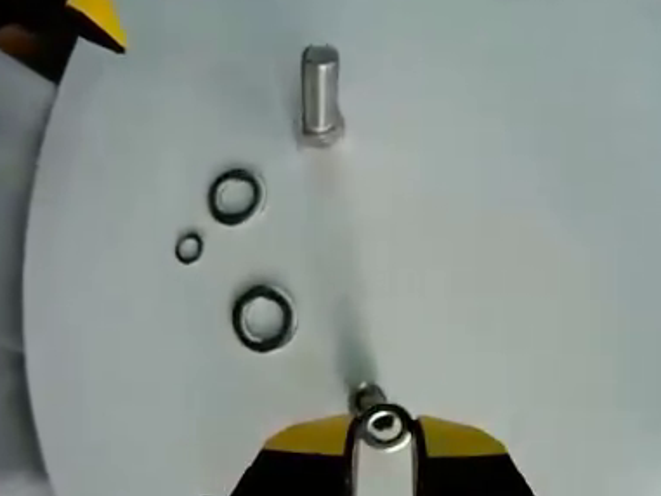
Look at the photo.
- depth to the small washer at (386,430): 11.5 cm
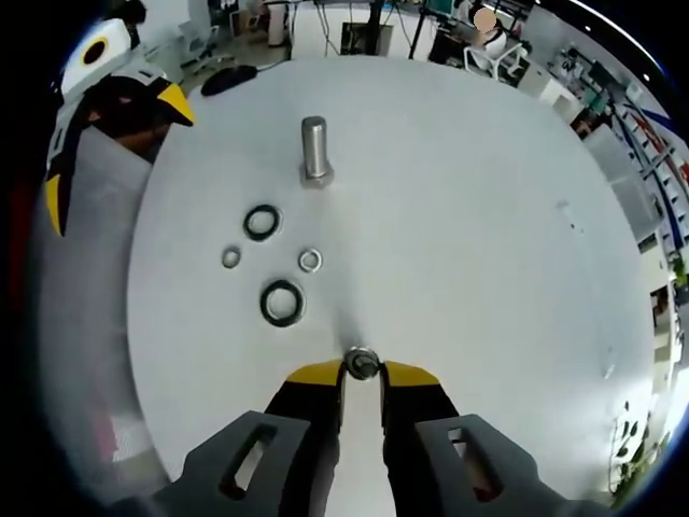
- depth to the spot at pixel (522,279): 18.3 cm
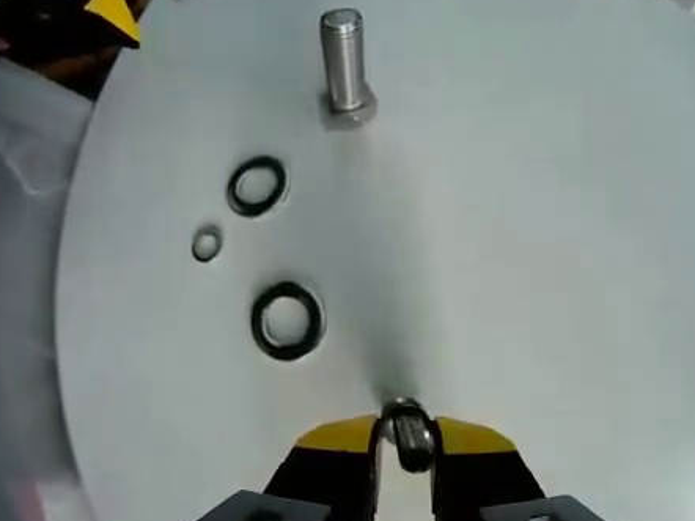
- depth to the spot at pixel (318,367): 13.9 cm
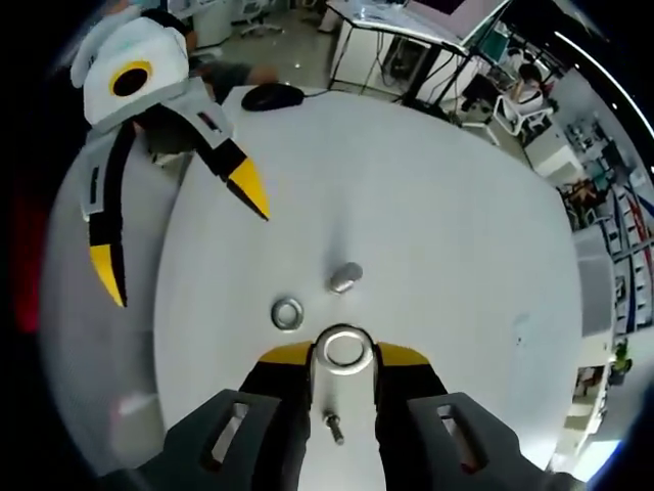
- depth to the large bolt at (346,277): 18.1 cm
